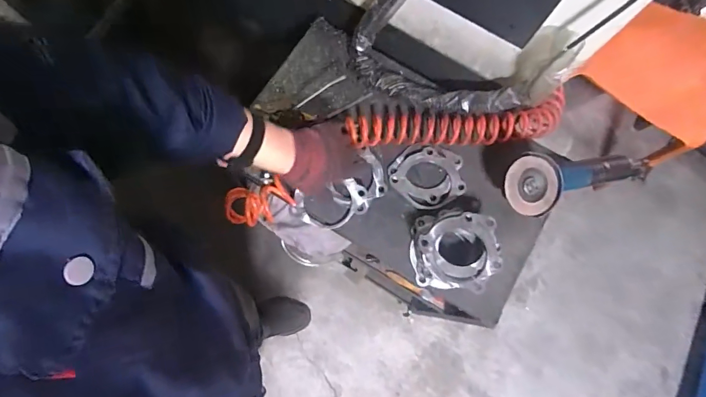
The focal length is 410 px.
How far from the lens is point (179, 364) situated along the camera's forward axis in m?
0.297

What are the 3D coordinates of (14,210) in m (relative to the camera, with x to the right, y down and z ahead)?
(-0.163, 0.006, 0.196)

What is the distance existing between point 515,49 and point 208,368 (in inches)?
25.25

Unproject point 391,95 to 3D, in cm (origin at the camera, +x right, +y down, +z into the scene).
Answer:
(7.7, -20.3, 80.3)

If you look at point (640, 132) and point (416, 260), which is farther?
point (640, 132)

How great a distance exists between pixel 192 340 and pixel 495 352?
1.265 m

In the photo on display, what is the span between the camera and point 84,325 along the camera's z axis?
0.222 m

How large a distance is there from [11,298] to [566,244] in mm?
1576

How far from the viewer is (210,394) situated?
0.323m

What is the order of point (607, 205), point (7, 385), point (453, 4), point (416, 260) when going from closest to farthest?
point (7, 385) < point (453, 4) < point (416, 260) < point (607, 205)

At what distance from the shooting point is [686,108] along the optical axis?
3.627 feet

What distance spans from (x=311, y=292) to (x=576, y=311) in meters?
0.912

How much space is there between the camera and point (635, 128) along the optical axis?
157.3 cm

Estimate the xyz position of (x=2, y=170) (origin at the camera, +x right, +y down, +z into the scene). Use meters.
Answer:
(-0.167, -0.013, 0.194)

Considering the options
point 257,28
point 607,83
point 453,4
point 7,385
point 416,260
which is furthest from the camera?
point 607,83

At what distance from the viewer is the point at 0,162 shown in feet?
0.643

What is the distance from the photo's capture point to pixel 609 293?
1.421 meters

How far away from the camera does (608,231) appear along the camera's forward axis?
1.485 meters

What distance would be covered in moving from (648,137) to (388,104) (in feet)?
4.289

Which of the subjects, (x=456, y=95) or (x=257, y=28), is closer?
(x=456, y=95)

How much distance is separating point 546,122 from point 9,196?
0.850m

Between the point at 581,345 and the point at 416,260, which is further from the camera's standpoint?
the point at 581,345

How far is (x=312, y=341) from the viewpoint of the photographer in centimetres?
136.9
